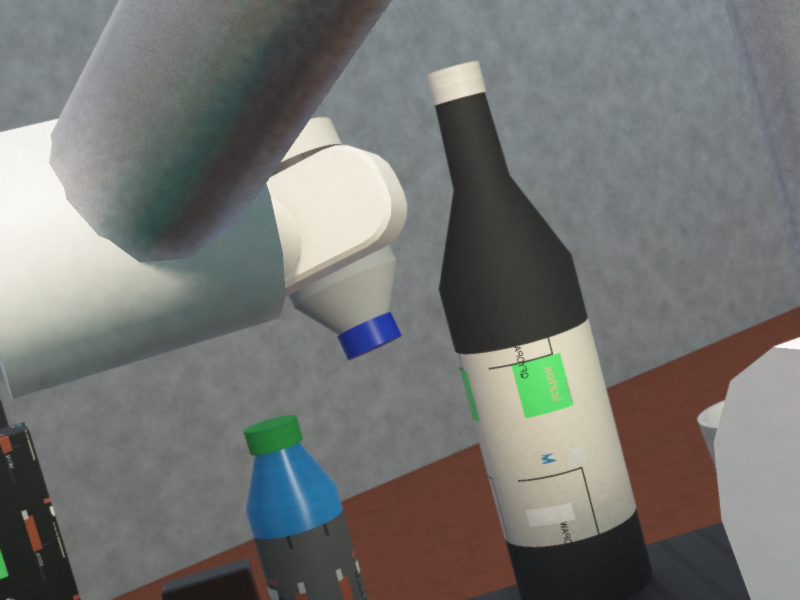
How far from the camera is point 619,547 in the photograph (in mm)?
676

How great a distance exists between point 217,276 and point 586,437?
33.4cm

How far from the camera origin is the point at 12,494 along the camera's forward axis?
640 mm

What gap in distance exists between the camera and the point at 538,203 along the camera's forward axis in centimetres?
395.6

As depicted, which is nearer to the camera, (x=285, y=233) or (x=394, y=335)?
(x=285, y=233)

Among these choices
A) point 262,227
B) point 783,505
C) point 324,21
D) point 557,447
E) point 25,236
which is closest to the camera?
point 783,505

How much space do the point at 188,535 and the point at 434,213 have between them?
3.907 feet

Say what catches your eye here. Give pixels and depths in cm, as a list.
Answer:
- bottle (531, 371): 66.0 cm

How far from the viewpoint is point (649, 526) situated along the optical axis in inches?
103.87

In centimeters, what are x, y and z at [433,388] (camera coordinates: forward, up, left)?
(371.6, -26.3, -10.0)

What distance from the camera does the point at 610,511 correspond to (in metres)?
0.674

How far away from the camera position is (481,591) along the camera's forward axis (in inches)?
99.29

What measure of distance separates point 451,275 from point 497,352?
0.160 feet

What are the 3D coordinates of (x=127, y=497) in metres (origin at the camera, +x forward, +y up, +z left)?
(3.213, -0.508, 0.700)

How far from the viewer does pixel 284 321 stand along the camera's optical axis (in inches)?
136.67

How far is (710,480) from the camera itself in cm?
283.5

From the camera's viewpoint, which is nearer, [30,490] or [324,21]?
[324,21]

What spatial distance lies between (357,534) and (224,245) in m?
2.848
